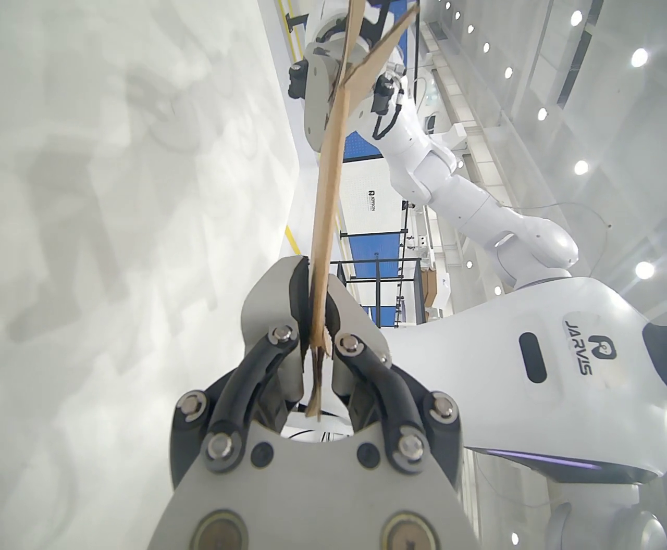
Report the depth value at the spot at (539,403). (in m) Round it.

0.30 meters

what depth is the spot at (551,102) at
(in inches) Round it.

130 inches

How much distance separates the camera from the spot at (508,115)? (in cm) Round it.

419 centimeters

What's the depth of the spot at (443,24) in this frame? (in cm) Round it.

504 centimeters

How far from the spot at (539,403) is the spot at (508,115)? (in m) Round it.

5.86 meters

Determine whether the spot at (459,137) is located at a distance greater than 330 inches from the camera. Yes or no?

no

